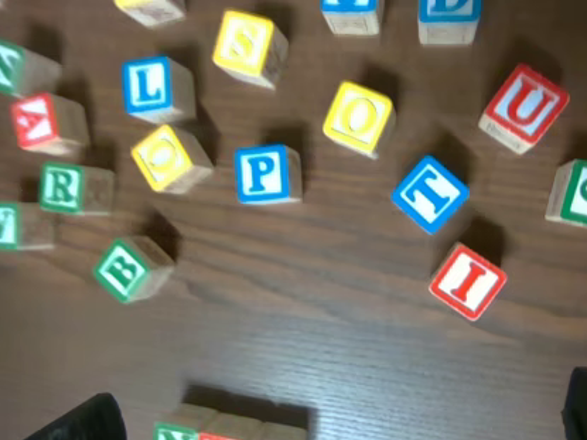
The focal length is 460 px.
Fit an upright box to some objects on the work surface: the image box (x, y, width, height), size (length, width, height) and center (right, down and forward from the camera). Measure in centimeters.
1. wooden letter block: [214, 10, 75, 79], [3.5, 3.5, 3.0], [-2.2, -9.5, 27.6] cm
2. wooden letter block: [235, 144, 68, 61], [3.2, 3.1, 3.0], [-1.2, -2.5, 27.3] cm
3. wooden letter block: [123, 57, 74, 68], [3.4, 3.4, 3.0], [-7.8, -7.6, 29.3] cm
4. wooden letter block: [132, 125, 82, 69], [3.5, 3.5, 3.0], [-6.9, -3.5, 29.0] cm
5. wooden letter block: [95, 236, 80, 68], [3.6, 3.5, 3.0], [-9.5, 3.1, 29.8] cm
6. wooden letter block: [11, 93, 78, 63], [3.5, 3.5, 3.0], [-15.4, -5.9, 31.5] cm
7. wooden letter block: [40, 163, 75, 52], [3.1, 3.0, 3.0], [-13.8, -1.9, 31.1] cm

